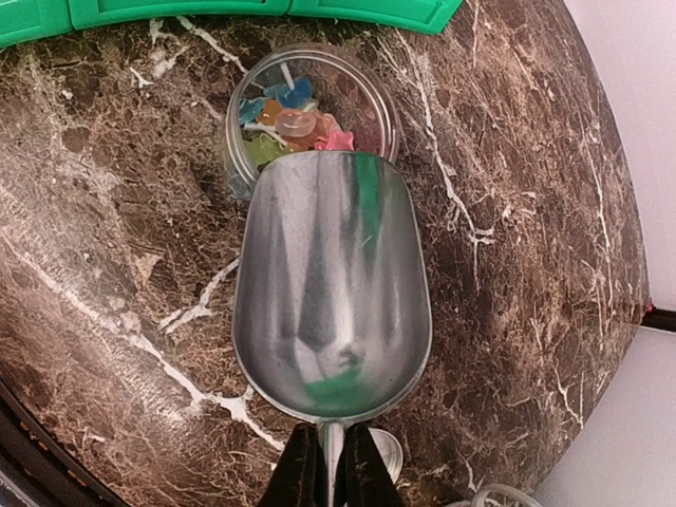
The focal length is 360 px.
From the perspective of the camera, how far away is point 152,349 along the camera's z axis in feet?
0.619

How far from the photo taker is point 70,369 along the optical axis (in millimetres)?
168

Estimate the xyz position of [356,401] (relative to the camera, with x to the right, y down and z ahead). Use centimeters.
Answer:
(0.8, 4.2, 9.7)

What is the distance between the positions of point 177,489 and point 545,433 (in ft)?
1.356

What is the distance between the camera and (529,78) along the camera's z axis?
0.303m

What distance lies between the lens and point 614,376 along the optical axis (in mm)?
440

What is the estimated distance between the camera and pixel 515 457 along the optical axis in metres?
0.337

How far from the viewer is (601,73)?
0.378 meters

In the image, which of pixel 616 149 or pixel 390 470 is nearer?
pixel 390 470

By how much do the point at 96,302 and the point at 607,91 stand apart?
2.100 feet

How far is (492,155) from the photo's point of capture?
28.2cm

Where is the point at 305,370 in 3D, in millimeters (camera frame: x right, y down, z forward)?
(-6, 33, 100)

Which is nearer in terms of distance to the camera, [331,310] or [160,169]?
[331,310]

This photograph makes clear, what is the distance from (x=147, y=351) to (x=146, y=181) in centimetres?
9.7

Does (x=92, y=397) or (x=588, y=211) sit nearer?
(x=92, y=397)

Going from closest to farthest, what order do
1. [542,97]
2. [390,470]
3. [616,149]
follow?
[390,470]
[542,97]
[616,149]

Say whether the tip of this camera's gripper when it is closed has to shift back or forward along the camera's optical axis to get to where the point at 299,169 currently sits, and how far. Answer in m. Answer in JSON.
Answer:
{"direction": "forward", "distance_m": 0.037}

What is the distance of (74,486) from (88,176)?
0.202 m

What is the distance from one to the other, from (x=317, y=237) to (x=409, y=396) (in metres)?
0.196

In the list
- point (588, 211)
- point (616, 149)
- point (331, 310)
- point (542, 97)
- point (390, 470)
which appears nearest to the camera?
point (331, 310)

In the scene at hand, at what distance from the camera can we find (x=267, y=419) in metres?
0.219

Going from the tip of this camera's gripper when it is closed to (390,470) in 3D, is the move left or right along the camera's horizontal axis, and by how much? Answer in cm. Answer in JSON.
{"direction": "right", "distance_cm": 5.0}

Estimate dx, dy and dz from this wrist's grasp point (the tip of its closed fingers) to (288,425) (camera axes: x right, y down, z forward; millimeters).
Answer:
(-27, 63, 131)

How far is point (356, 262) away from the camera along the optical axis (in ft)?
0.384

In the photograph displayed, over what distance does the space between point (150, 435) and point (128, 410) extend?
2.2cm

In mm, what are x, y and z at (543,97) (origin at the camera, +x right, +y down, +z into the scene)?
(228, -166, 313)

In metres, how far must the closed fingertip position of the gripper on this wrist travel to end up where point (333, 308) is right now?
0.039
